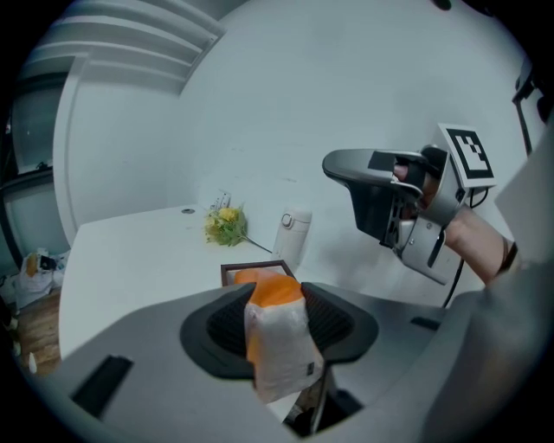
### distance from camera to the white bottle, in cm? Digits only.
24.8

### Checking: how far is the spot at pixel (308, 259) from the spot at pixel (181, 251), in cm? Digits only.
38.4

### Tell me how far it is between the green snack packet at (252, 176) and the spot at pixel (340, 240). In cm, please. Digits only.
green snack packet not visible

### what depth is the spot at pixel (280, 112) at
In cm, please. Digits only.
33.5

